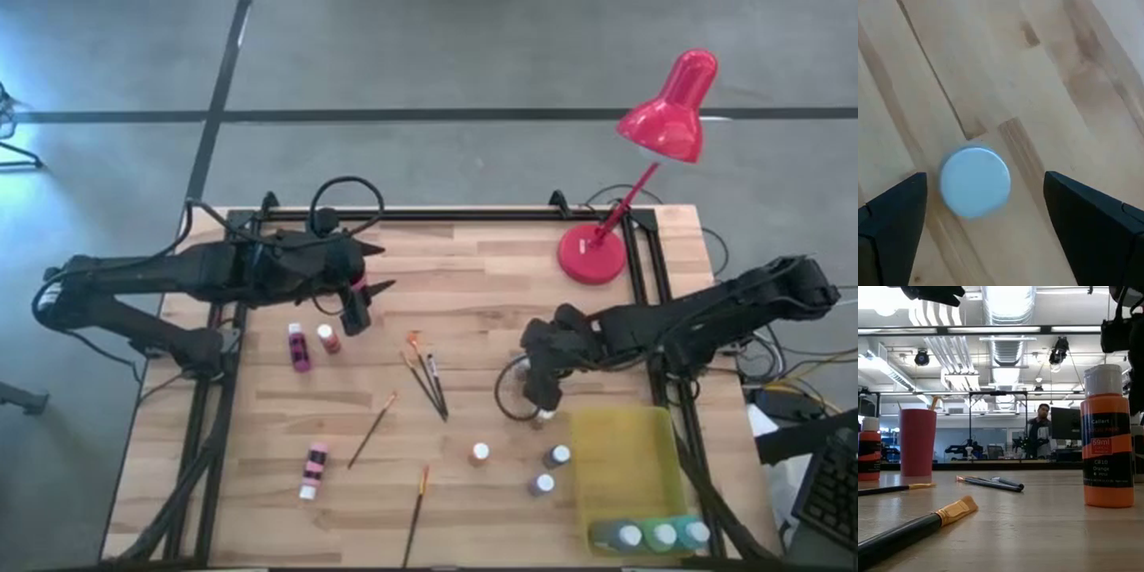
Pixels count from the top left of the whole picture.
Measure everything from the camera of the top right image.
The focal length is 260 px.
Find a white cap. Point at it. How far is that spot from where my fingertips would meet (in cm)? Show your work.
Where the fingertips would meet: at (992, 185), depth ≈ 10.9 cm
White cap: at (974, 181), depth ≈ 9.6 cm
Ahead = object depth − fingertip depth = 9.6 − 10.9 = -1.3 cm
Right of the fingertips ≈ -0.8 cm
Down from the fingertips ≈ -0.4 cm
Total distance = √(ahead² + right² + down²) = √((-1.3)² + (-0.8)² + (-0.4)²) = 1.6 cm
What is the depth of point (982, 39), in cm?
20.4
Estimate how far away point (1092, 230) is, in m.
0.075
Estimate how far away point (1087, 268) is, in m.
0.079
